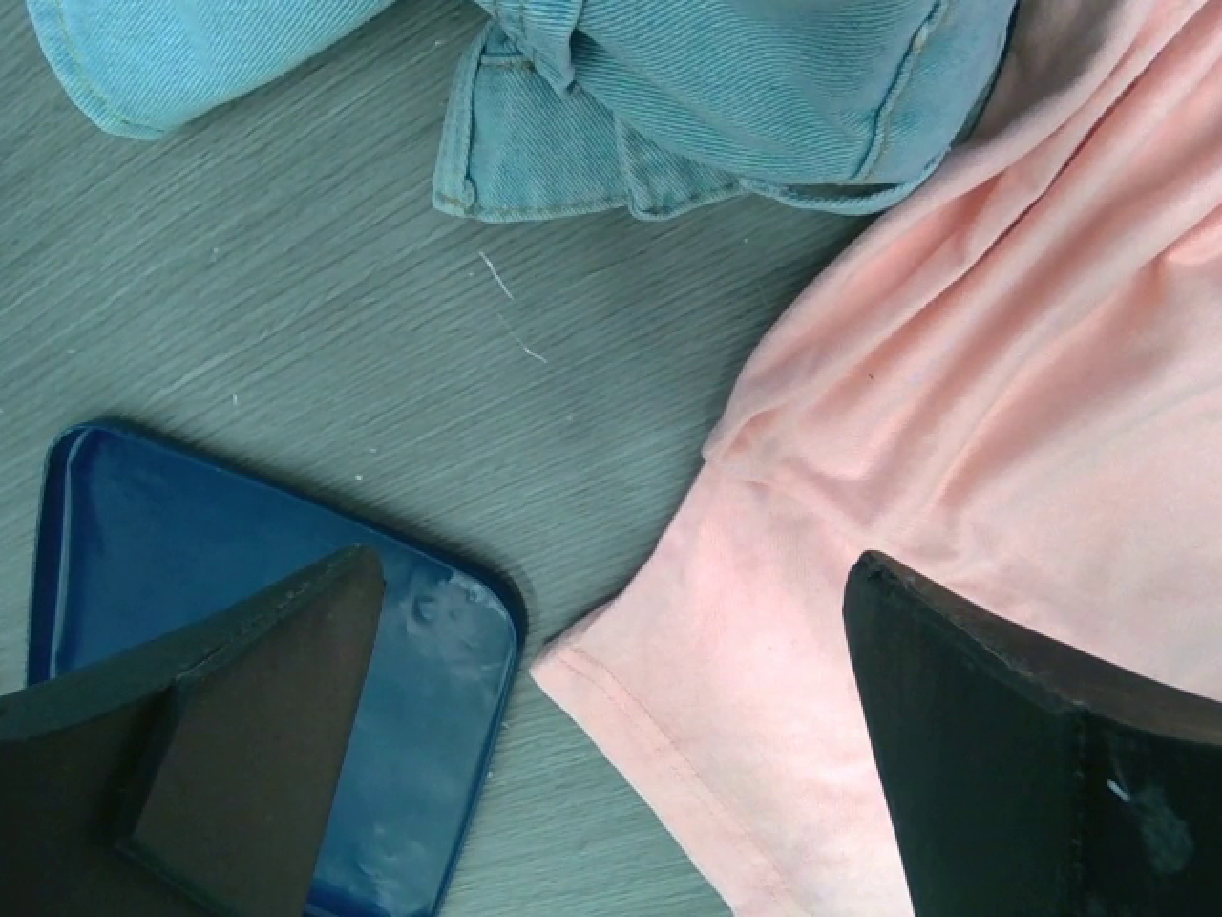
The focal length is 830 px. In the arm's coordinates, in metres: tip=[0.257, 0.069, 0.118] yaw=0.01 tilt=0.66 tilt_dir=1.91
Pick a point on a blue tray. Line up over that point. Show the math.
Blue tray: pixel (168, 535)
Going straight down, the gripper lands at: (696, 440)
Error right in the image ≈ -0.194 m
Error up in the image ≈ -0.045 m
Image right, in the arm's axes = (cos(yaw), sin(yaw)) = (cos(0.01), sin(0.01)) = (1.000, 0.010)
Image up, in the arm's axes = (-sin(yaw), cos(yaw)) = (-0.010, 1.000)
Move = error right × image right + error up × image up = -0.194 × (1.000, 0.010) + (-0.045) × (-0.010, 1.000) = (-0.194, -0.047) m
New position = tip + move = (0.257, 0.069) + (-0.194, -0.047) = (0.063, 0.022) m
Distance to move = √((-0.194)² + (-0.047)²) = 0.200 m
Lined up already (within 0.02 m)? 0.200 ≥ 0.02, so no
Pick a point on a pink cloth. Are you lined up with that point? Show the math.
Pink cloth: pixel (1089, 392)
Going straight down, the gripper lands at: (696, 440)
Error right in the image ≈ 0.103 m
Error up in the image ≈ 0.022 m
Image right, in the arm's axes = (cos(yaw), sin(yaw)) = (cos(0.01), sin(0.01)) = (1.000, 0.010)
Image up, in the arm's axes = (-sin(yaw), cos(yaw)) = (-0.010, 1.000)
Move = error right × image right + error up × image up = 0.103 × (1.000, 0.010) + 0.022 × (-0.010, 1.000) = (0.103, 0.023) m
New position = tip + move = (0.257, 0.069) + (0.103, 0.023) = (0.360, 0.092) m
Distance to move = √(0.103² + 0.023²) = 0.106 m
Lined up (within 0.02 m)? 0.106 ≥ 0.02, so no
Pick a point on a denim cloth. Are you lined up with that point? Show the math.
Denim cloth: pixel (640, 106)
Going straight down, the gripper lands at: (696, 440)
Error right in the image ≈ -0.007 m
Error up in the image ≈ 0.088 m
Image right, in the arm's axes = (cos(yaw), sin(yaw)) = (cos(0.01), sin(0.01)) = (1.000, 0.010)
Image up, in the arm's axes = (-sin(yaw), cos(yaw)) = (-0.010, 1.000)
Move = error right × image right + error up × image up = -0.007 × (1.000, 0.010) + 0.088 × (-0.010, 1.000) = (-0.008, 0.088) m
New position = tip + move = (0.257, 0.069) + (-0.008, 0.088) = (0.249, 0.157) m
Distance to move = √((-0.008)² + 0.088²) = 0.088 m
Lined up (within 0.02 m)? 0.088 ≥ 0.02, so no
